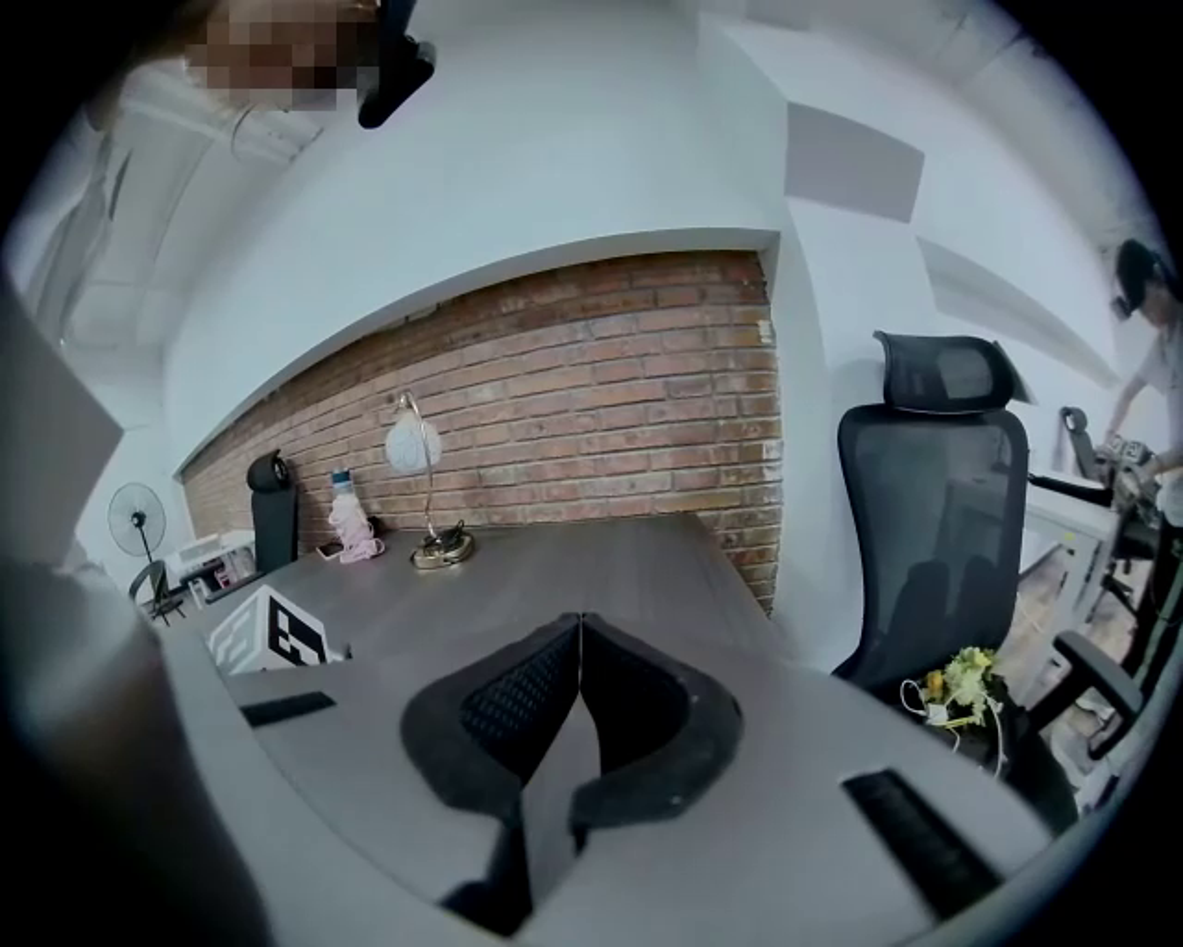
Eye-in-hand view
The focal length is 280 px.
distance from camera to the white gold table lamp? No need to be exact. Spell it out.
fifty-six centimetres

